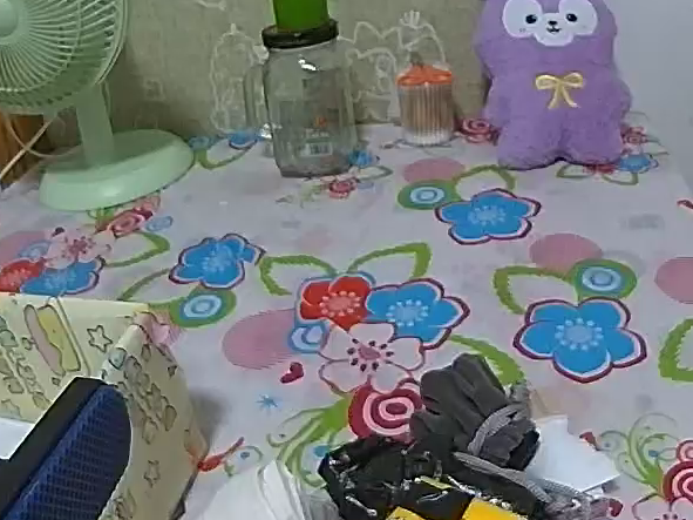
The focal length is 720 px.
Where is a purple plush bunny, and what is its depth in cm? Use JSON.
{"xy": [556, 63], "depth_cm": 64.7}
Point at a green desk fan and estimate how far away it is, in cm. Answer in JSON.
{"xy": [22, 32], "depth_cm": 53.9}
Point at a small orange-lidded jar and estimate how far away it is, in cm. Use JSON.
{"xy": [426, 105], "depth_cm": 71.1}
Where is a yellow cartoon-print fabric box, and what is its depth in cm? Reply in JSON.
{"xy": [9, 375], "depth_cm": 34.2}
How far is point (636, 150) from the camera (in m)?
0.68
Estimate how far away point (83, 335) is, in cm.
32.4
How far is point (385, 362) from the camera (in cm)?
41.8
